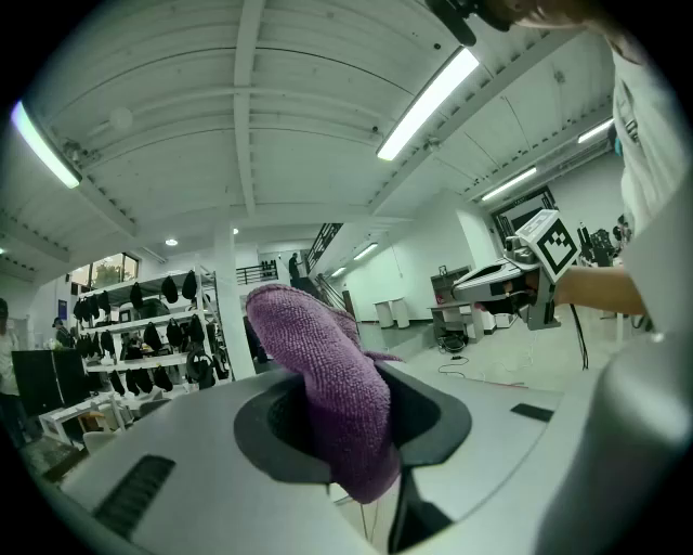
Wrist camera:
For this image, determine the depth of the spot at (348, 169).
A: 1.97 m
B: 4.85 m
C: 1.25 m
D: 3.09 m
A
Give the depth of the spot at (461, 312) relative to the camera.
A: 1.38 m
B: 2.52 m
B
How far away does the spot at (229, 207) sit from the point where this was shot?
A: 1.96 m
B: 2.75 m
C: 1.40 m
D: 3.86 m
A
